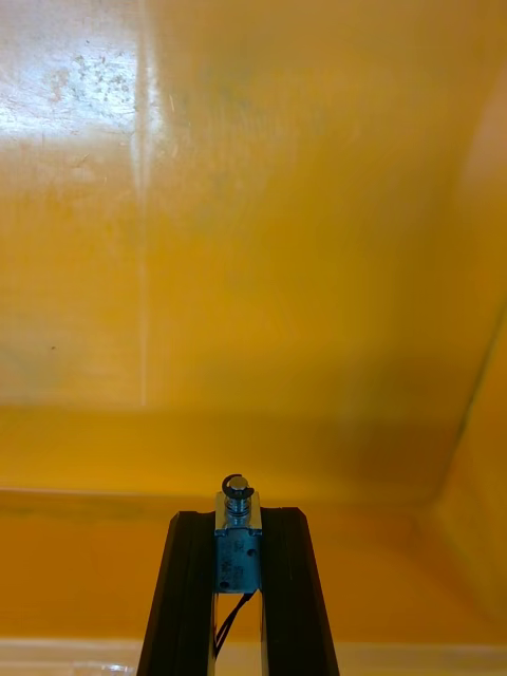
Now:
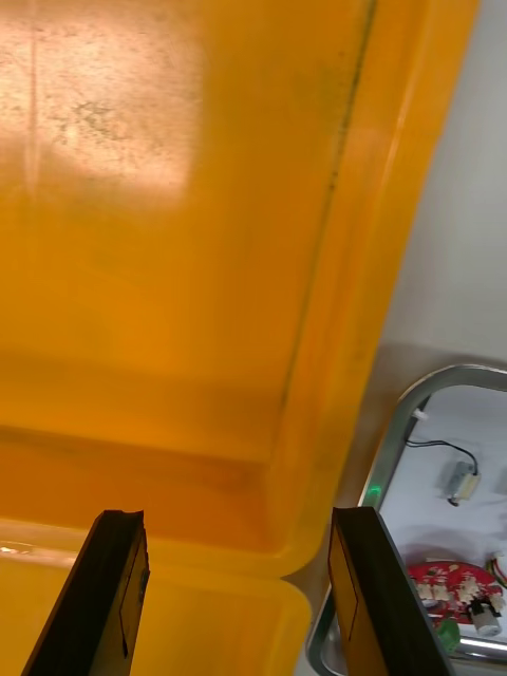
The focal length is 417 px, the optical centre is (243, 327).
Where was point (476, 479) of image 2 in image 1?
out of view
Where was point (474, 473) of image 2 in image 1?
out of view
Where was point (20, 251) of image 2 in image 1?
[128, 278]
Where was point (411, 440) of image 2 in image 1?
out of view
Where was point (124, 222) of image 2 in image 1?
[268, 226]
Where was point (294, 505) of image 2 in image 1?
out of view
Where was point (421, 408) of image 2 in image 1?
out of view
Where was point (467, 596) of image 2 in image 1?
out of view
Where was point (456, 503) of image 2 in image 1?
out of view
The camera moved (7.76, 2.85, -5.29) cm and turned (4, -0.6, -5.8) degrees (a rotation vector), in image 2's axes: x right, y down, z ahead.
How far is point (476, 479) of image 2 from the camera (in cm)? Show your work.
Match in image 1: out of view, so can't triangulate
Depth ≈ 25.6 cm
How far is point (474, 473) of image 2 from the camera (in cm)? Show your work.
Match in image 1: out of view, so can't triangulate
Depth ≈ 25.7 cm
